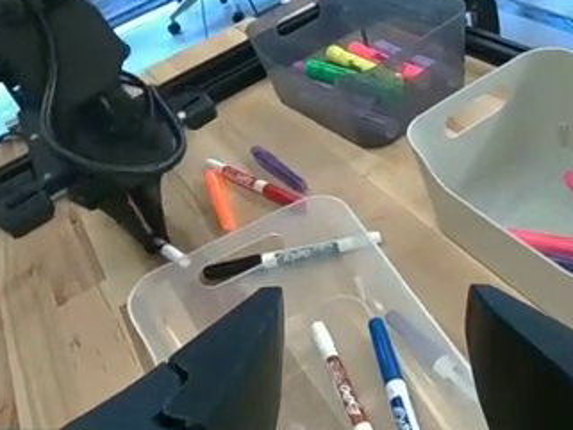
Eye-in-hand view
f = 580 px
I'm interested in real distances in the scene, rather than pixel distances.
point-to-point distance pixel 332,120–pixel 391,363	26.9 cm
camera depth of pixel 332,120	53.5 cm
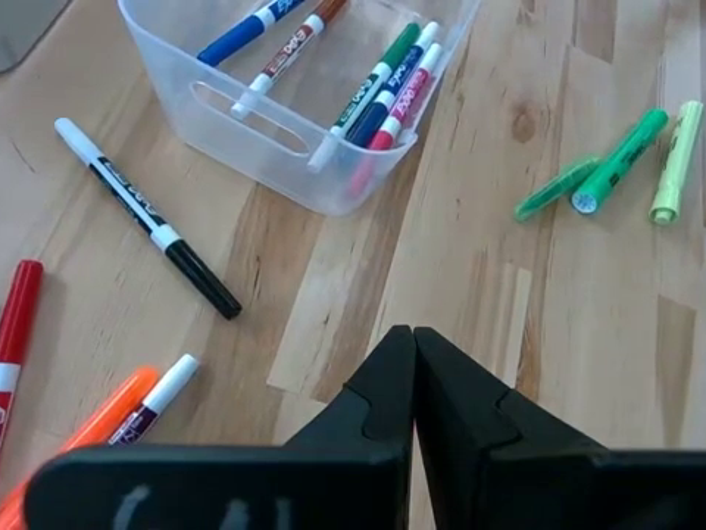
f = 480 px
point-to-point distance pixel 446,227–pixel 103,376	19.8 cm
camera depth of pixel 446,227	28.9 cm
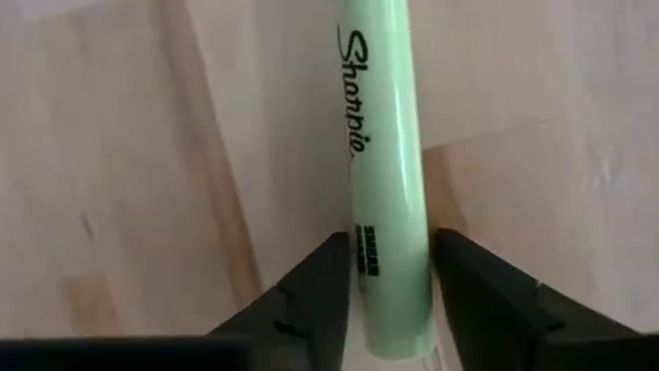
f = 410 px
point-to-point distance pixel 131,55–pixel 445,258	7.5 cm
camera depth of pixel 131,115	8.4 cm
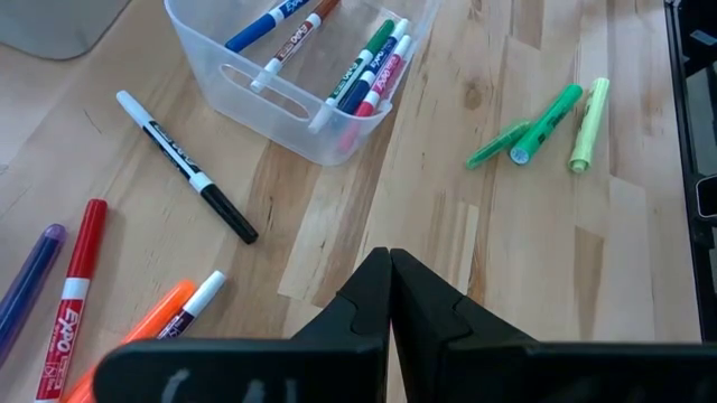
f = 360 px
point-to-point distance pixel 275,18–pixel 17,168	20.2 cm
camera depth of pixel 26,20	24.6 cm
